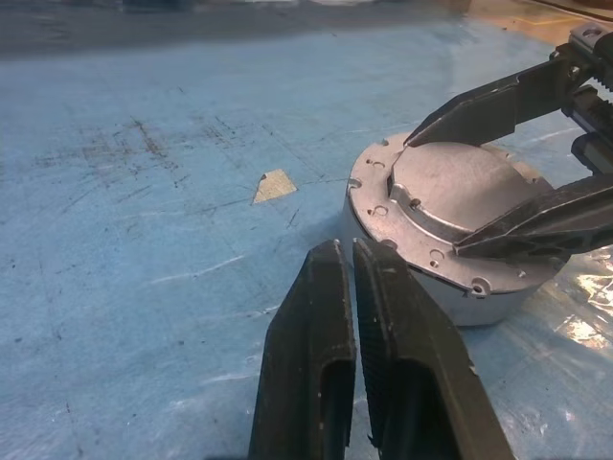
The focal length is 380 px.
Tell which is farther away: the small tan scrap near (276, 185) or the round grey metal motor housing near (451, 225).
Looks like the small tan scrap.

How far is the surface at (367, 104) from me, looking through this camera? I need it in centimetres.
Depth: 32.6 centimetres.

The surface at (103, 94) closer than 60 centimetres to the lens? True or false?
true

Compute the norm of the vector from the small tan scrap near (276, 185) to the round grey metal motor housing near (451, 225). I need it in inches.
About 4.3 inches.

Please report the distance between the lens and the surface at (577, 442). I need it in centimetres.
Maybe 12.3 centimetres.

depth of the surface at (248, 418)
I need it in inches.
Estimated at 4.7 inches.

